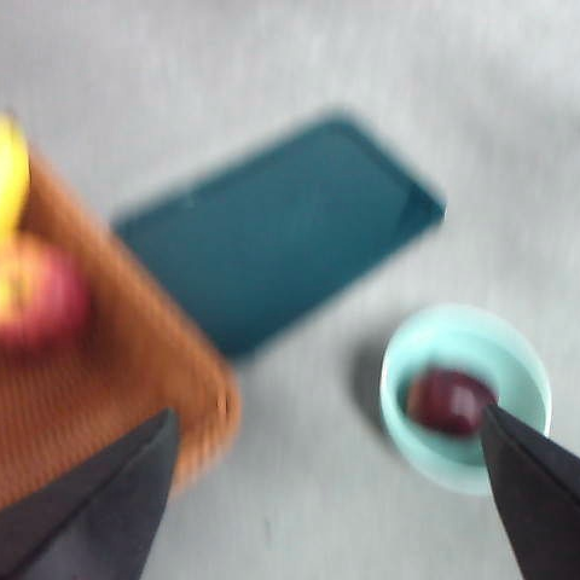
Q1. Please find the distance between the basket located at 21,422 and the gripper's fingertips. (in millimetres) A rough figure will do.
A1. 308mm.

Q2. how far r the fingers from the apple located at 28,296
(in millimetres) A rough figure will do.
A2. 273mm.

Q3. Lateral offset, tool tip to the bowl located at 465,338 in millimetres? A rough figure will do.
A3. Right 104mm.

